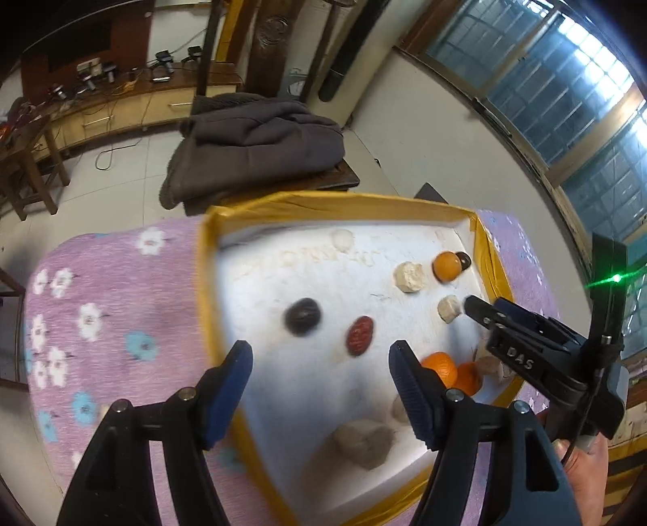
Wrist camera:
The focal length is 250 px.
Input: If the orange at (441, 362) were shoved to the right across the picture, would it head toward the middle or the edge?
Output: The edge.
Input: If you guide a person sharing the camera's view toward the orange at (441, 362) by clock directions, with 12 straight ahead, is it closer to 3 o'clock or 9 o'clock?
Output: 3 o'clock.
